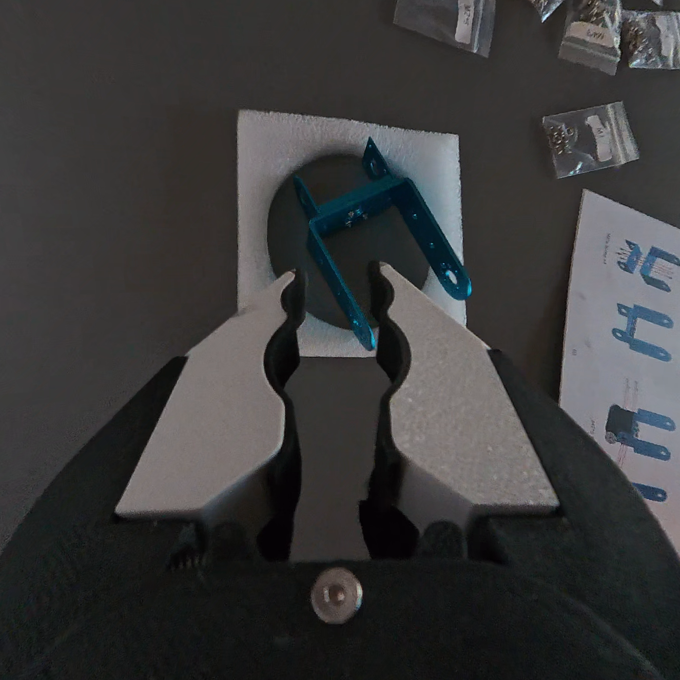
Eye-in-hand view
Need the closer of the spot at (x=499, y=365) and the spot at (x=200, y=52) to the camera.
It's the spot at (x=499, y=365).
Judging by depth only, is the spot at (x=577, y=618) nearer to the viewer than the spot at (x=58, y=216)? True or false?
True
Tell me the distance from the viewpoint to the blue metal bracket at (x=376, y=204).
Looks like 204 mm.
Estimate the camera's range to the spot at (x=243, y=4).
The spot at (x=243, y=4) sits about 200 mm away.
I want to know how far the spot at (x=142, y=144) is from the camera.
It's roughly 189 mm from the lens.
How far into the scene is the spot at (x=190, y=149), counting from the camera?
About 194 mm from the camera.
